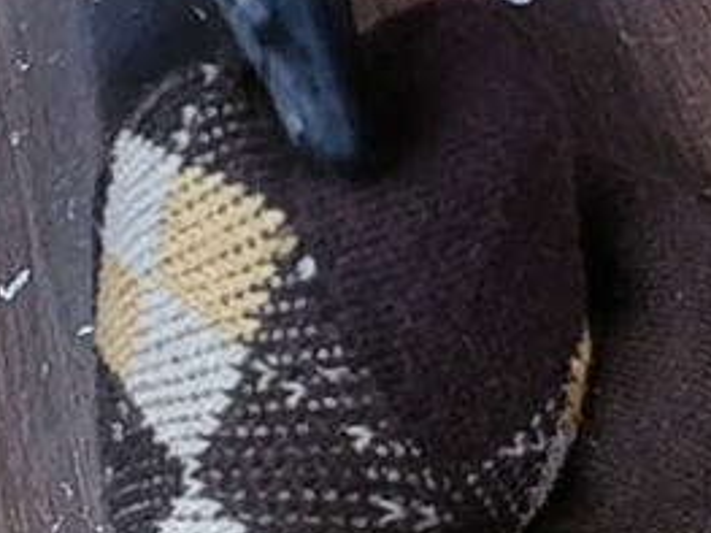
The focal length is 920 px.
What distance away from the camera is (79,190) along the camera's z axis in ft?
0.526

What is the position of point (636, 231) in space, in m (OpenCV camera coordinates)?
(0.032, -0.003, 0.102)

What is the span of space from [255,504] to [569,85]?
75 millimetres

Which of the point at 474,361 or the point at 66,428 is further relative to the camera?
the point at 66,428

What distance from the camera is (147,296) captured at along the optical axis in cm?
8.6

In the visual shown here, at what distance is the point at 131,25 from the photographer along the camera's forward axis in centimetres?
16.6

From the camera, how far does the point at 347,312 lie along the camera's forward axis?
0.078 m

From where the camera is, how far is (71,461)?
0.143 m

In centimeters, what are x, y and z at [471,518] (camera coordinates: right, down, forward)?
(1.0, 2.2, 8.0)

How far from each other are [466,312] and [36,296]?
101 millimetres

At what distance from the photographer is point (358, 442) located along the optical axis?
0.077 metres

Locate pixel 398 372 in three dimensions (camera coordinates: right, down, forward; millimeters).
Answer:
(4, 9, 78)

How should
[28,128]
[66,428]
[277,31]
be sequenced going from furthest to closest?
1. [28,128]
2. [66,428]
3. [277,31]

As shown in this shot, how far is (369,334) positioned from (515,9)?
0.234 ft

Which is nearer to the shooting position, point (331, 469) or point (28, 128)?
point (331, 469)

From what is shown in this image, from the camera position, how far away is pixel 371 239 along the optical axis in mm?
80

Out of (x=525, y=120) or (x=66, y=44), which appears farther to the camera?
(x=66, y=44)

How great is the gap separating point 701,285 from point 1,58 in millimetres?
150

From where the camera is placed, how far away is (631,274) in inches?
3.89

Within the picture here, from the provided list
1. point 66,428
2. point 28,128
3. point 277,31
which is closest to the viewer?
point 277,31

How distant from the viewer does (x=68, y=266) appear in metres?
0.156
